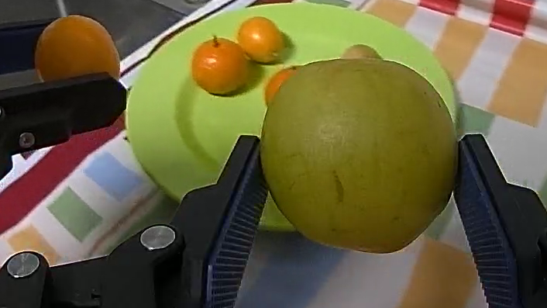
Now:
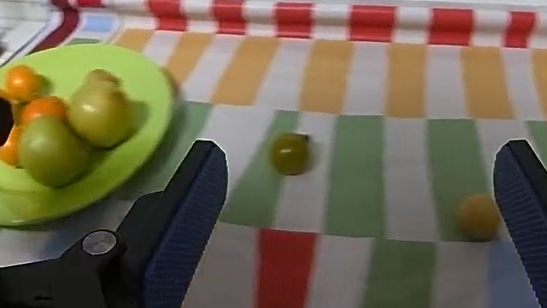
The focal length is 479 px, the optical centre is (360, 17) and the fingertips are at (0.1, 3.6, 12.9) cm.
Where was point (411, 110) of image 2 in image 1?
out of view
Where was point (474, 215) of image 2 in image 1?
out of view
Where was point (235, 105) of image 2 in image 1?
[518, 121]
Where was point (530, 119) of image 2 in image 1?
out of view
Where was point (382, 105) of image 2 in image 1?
out of view
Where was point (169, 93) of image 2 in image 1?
[450, 91]
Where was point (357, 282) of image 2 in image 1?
out of view
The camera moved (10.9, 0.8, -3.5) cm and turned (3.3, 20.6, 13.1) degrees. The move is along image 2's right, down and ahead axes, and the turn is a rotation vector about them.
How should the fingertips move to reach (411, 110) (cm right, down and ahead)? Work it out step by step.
Match in image 1: out of view, so can't triangulate
Estimated depth ≈ 36.9 cm
Right of the camera ≈ 4.0 cm
Down from the camera ≈ 7.3 cm
From the fingertips = (right, down, depth) − fingertips = (4.0, 7.3, 36.9) − (0.1, 3.6, 12.9) = (3.9, 3.7, 24.0) cm
Between the fingers? no
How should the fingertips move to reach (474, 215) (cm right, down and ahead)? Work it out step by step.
Match in image 1: out of view, so can't triangulate
Estimated depth ≈ 25.4 cm
Right of the camera ≈ 6.6 cm
Down from the camera ≈ 11.4 cm
From the fingertips = (right, down, depth) − fingertips = (6.6, 11.4, 25.4) − (0.1, 3.6, 12.9) = (6.5, 7.8, 12.5) cm
Between the fingers? no
